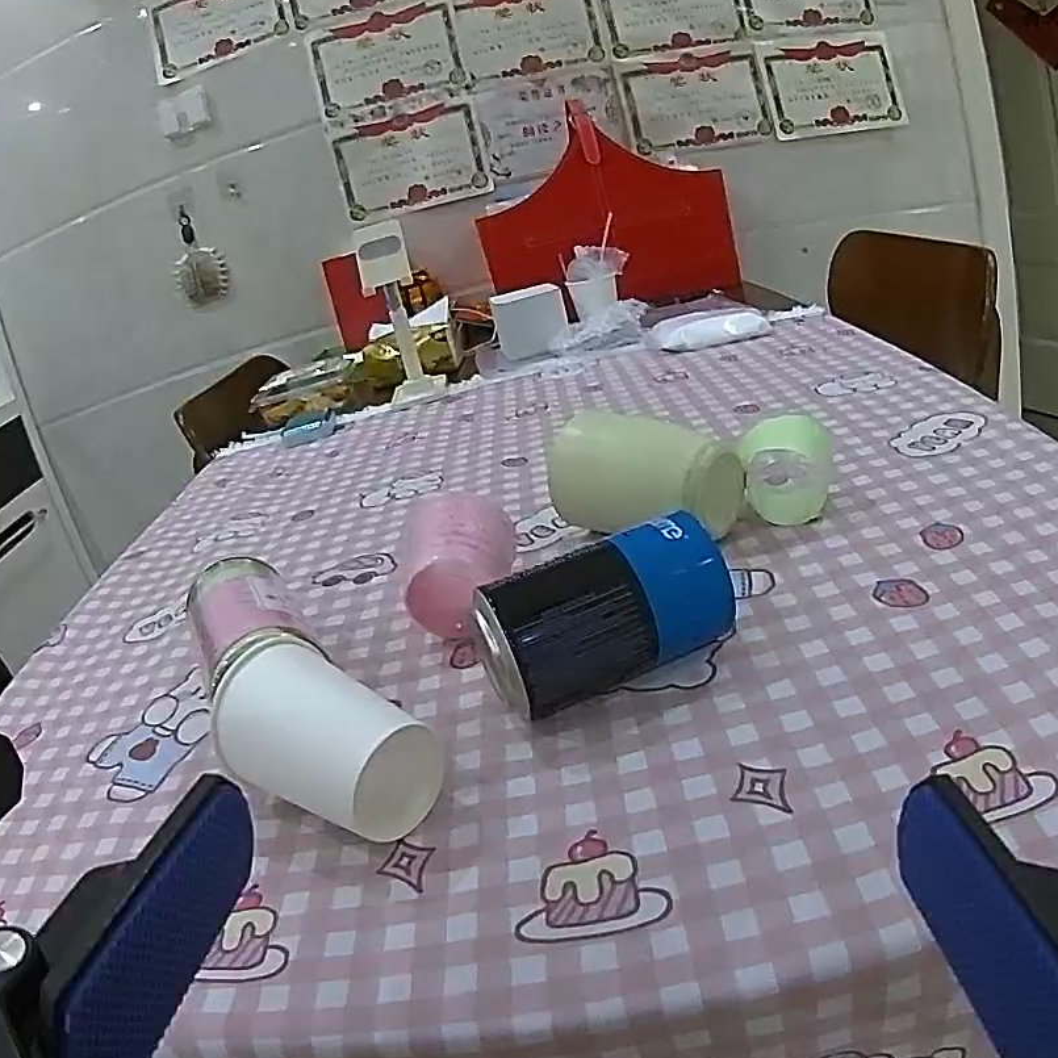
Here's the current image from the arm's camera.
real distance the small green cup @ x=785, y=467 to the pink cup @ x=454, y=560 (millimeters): 205
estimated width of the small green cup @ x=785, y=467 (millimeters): 55
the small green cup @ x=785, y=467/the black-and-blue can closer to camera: black-and-blue can
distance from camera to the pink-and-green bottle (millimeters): 400
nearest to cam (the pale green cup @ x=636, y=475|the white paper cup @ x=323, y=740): white paper cup
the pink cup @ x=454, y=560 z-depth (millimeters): 438
